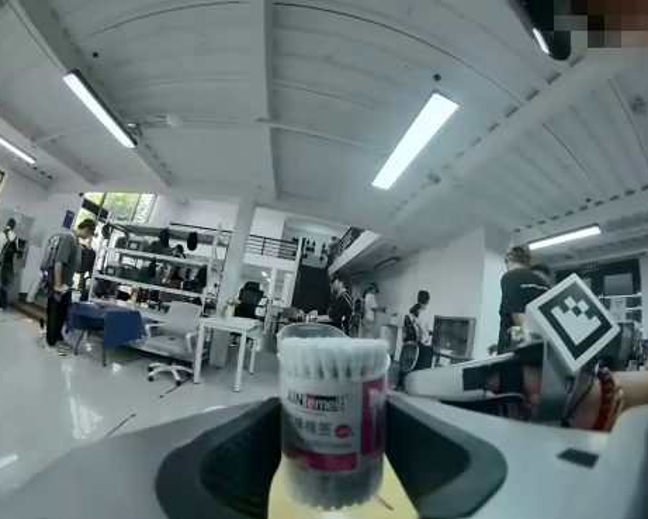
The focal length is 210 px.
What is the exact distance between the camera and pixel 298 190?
342.7 cm

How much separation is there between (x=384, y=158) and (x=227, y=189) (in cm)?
253.3

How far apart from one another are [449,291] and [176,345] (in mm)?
4200

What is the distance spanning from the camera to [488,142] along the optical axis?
1658mm

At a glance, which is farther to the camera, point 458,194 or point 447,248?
point 447,248

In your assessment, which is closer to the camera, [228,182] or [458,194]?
[458,194]

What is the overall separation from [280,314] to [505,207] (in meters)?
4.62

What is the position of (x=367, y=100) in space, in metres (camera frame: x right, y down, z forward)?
(0.369, -1.426, 1.697)

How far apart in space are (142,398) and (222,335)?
152.6 cm

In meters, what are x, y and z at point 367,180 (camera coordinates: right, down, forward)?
(0.588, -1.095, 2.867)

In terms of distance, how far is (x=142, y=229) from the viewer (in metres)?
2.65

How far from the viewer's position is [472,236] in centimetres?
321.5

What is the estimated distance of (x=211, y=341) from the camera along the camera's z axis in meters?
2.77

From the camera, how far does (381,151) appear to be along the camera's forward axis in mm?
2207

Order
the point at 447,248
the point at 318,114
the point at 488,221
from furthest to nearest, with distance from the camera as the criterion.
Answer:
the point at 447,248 > the point at 488,221 > the point at 318,114

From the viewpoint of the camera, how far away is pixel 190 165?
2.92 meters

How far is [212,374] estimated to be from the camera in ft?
7.64

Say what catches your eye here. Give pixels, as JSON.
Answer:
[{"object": "cotton swab container", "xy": [332, 409]}]
